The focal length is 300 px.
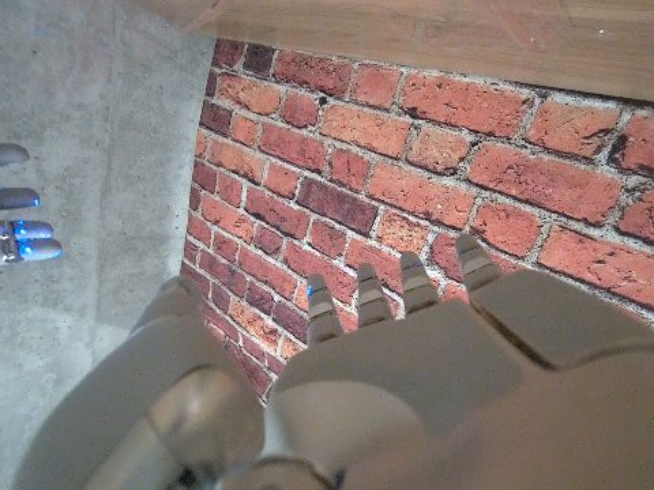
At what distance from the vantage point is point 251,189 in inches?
28.08

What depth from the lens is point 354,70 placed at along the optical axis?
54.7cm

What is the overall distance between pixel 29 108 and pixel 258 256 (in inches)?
19.30

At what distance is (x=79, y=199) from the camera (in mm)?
704

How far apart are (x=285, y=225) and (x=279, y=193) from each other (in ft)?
0.209

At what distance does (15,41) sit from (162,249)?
500 millimetres

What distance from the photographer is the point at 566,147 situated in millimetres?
390

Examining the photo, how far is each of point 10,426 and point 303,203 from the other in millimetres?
900

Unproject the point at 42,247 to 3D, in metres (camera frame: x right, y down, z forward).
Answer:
(-0.221, 0.002, 0.243)

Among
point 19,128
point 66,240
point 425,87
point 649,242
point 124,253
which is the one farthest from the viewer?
point 124,253

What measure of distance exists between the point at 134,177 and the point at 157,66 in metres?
0.251

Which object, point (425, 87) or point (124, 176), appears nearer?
point (425, 87)

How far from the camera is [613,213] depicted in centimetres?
37.1

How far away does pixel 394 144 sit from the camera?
0.517 m

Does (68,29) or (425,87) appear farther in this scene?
(68,29)

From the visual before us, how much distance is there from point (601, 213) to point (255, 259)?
2.075 ft

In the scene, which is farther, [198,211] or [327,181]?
[198,211]

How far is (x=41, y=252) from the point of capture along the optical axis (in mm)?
242

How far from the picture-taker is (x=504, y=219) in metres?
0.436

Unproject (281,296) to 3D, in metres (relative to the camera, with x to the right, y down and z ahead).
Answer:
(-0.104, 0.108, 0.698)

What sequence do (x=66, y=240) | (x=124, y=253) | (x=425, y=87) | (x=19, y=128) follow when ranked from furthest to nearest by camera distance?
(x=124, y=253) → (x=66, y=240) → (x=19, y=128) → (x=425, y=87)

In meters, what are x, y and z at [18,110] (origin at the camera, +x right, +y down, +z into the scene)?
(-0.566, -0.226, 0.580)

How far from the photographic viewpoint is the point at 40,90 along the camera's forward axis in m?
0.593
